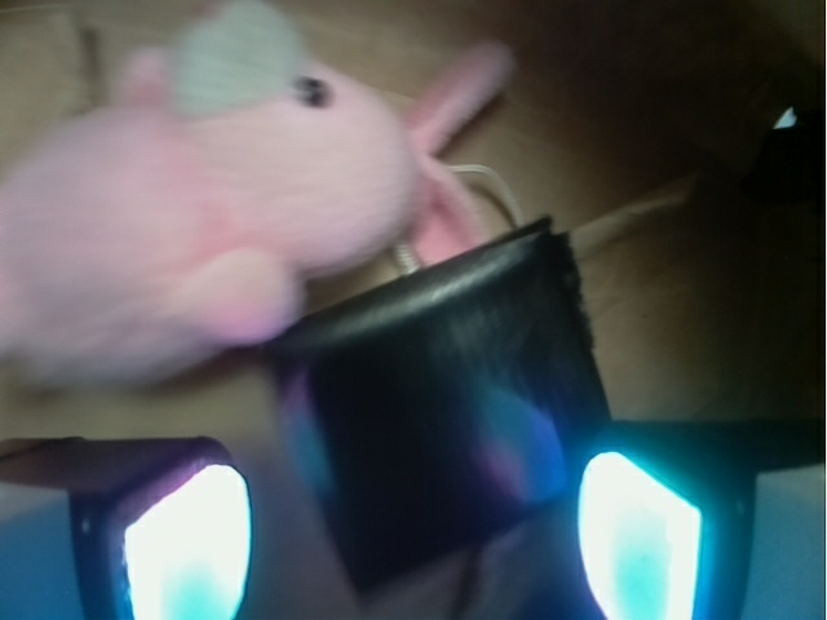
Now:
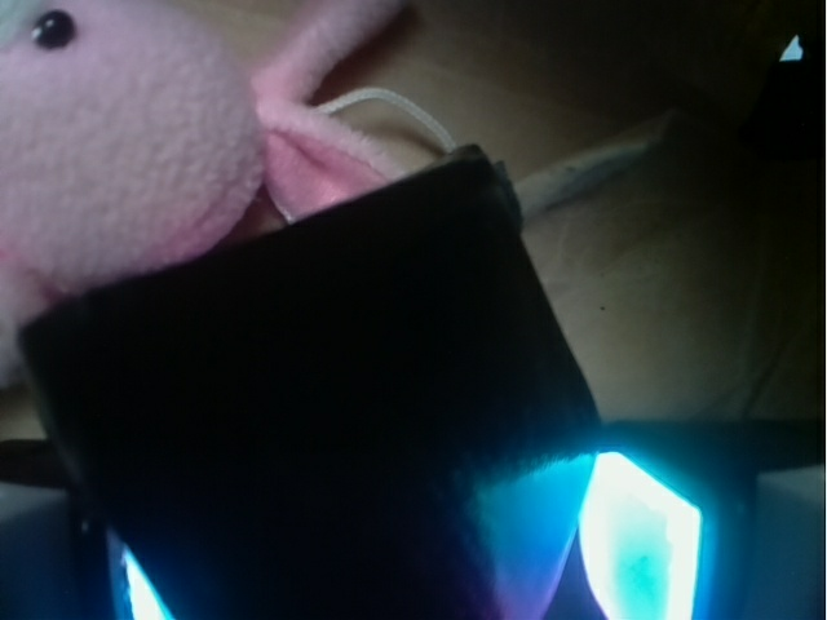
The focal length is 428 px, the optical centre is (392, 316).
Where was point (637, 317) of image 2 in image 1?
[670, 323]
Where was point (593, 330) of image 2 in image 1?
[638, 332]
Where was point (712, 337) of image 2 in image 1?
[726, 339]
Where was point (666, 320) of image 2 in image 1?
[691, 326]
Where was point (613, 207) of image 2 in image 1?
[650, 240]
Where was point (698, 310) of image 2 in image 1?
[715, 318]
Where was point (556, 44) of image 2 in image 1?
[606, 117]
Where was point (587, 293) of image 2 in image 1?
[633, 305]
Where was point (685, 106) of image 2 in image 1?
[702, 164]
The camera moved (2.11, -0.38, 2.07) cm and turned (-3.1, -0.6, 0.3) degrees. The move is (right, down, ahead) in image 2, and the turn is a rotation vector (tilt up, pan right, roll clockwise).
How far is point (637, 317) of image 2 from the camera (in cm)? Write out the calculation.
Same point in image 1: (670, 323)
Lens distortion: too large to triangulate
Estimated depth: about 7.0 cm
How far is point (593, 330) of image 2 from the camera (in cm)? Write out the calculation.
Same point in image 1: (638, 332)
Lens distortion: small
Corrected for the turn = (638, 332) rotated by (3.1, 0.6, -0.3) degrees = (644, 308)
Parallax in x = 644 - 593 = 51 px
Pixels from centre = 644 - 392 = 252 px
Depth = (focal length * move right - pixels from centre * move ahead) / parallax = (428 * 2.11 - 252 * 2.07) / 51 = (903.08 - 521.64) / 51 = 381.44 / 51 = 7.5 cm
